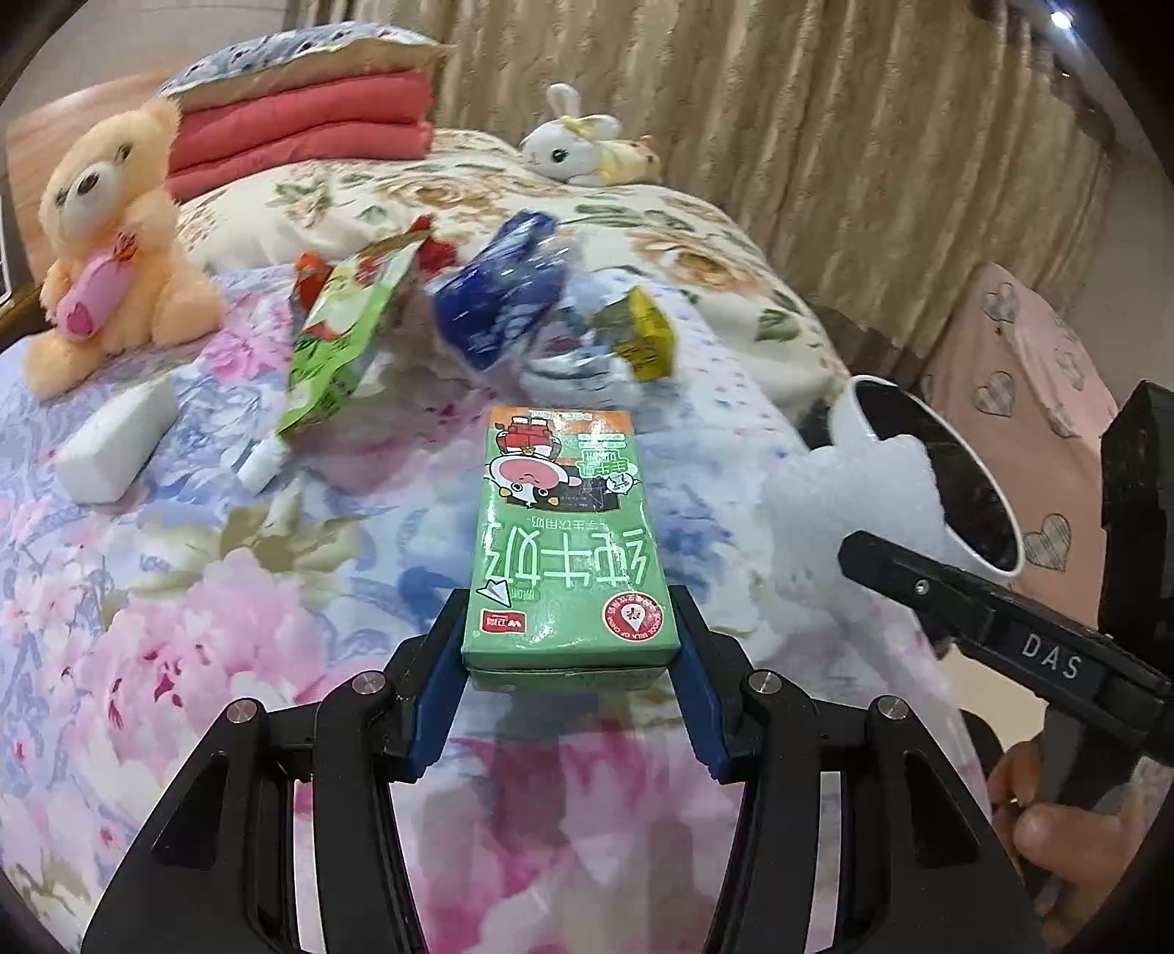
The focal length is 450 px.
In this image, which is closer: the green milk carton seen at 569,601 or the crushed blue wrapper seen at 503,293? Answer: green milk carton
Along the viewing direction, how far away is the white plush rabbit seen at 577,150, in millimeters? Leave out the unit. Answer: 634
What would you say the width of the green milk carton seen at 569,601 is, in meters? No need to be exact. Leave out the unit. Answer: 0.04
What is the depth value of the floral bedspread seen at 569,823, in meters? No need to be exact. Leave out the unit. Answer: 0.11
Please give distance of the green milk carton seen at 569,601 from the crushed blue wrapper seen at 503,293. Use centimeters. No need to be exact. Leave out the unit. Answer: 14
